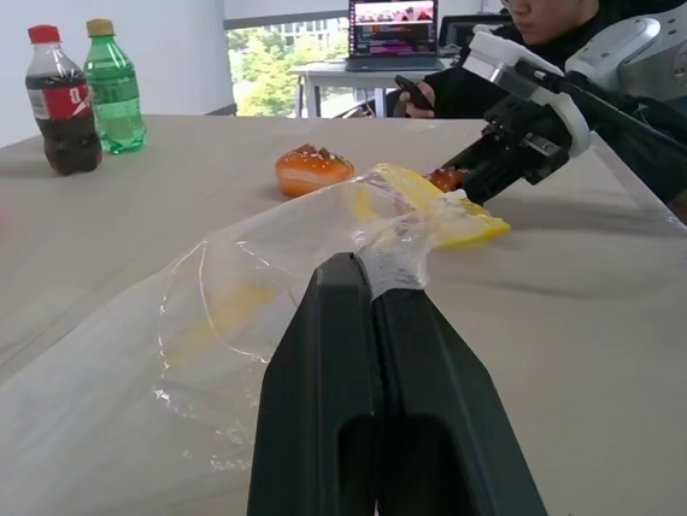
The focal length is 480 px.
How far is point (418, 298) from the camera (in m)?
0.075
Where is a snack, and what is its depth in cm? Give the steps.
Location: (307, 169)
Endpoints: (278, 179), (341, 157)
Apparent size = √((341 - 278)² + (179 - 157)²) = 67 px
Real size ≈ 6.2 cm
Depth = focal length × real size / apparent size = 480 × 6.2 / 67 = 44.4 cm
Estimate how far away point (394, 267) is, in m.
0.084
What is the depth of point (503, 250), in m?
0.314
